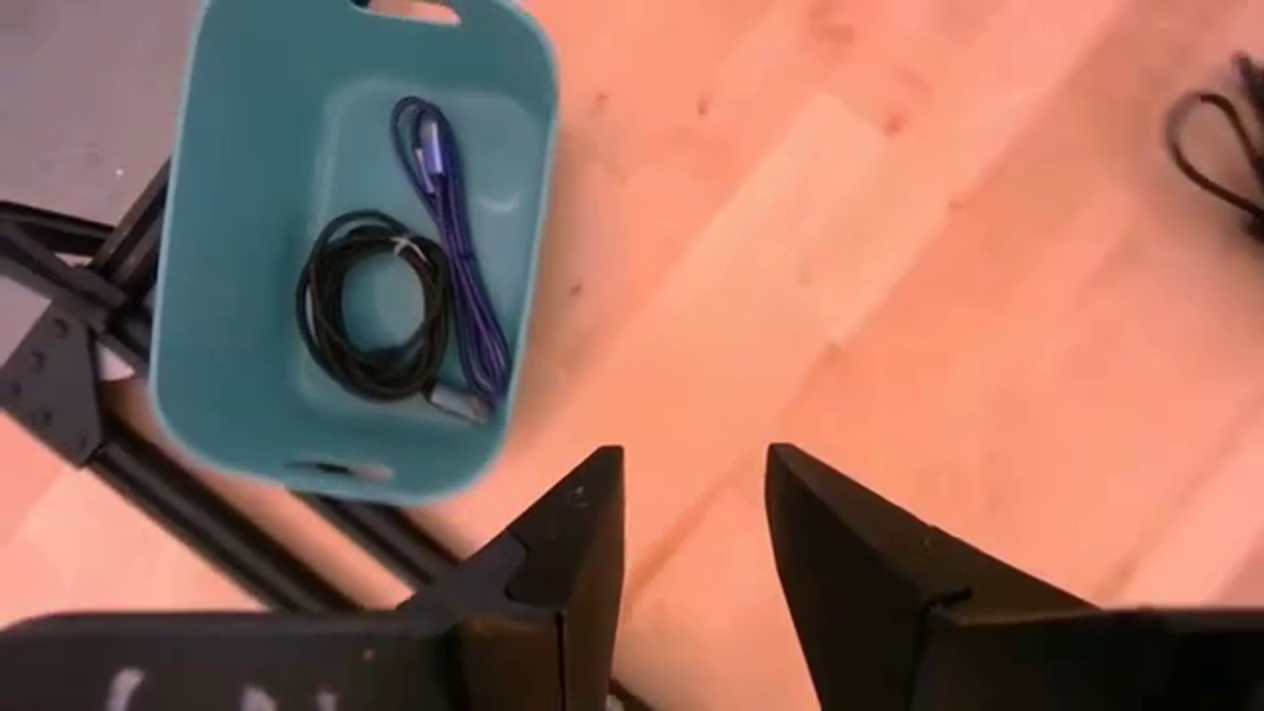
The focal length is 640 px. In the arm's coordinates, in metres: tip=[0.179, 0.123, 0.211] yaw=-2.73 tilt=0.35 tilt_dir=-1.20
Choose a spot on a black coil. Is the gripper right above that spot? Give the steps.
Black coil: at (370, 311)
Where the gripper would land: (652, 397)
Offset right in the image ~ -0.150 m
Offset up in the image ~ 0.047 m
Image right, in the arm's axes = (cos(yaw), sin(yaw)) = (cos(-2.73), sin(-2.73)) = (-0.916, -0.400)
Image up, in the arm's axes = (-sin(yaw), cos(yaw)) = (0.400, -0.916)
Move = offset right * image right + offset up * image up = -0.150 * (-0.916, -0.400) + 0.047 * (0.400, -0.916) = (0.156, 0.017) m
Target = tip + move = (0.179, 0.123) + (0.156, 0.017) = (0.335, 0.140) m
Length of the move = sqrt(0.156**2 + 0.017**2) = 0.157 m
Lined up (within 0.02 m)? 0.157 >= 0.02, so no
